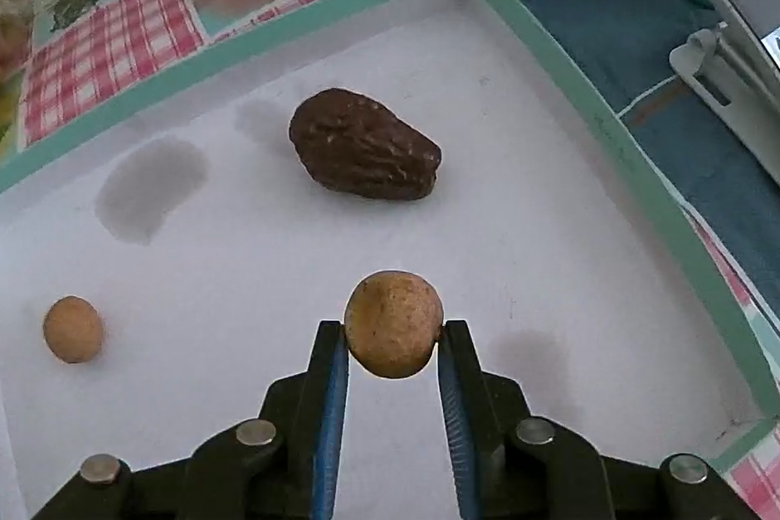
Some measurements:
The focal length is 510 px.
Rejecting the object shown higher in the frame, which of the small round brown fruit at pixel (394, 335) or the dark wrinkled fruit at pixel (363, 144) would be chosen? The small round brown fruit.
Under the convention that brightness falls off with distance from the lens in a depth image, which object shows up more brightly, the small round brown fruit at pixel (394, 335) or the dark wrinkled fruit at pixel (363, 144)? The small round brown fruit.
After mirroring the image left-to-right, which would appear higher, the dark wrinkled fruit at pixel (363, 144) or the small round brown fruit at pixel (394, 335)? The dark wrinkled fruit.
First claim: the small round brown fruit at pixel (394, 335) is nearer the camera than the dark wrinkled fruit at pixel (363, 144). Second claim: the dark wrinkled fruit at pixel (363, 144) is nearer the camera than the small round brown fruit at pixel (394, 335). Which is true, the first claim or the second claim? The first claim.
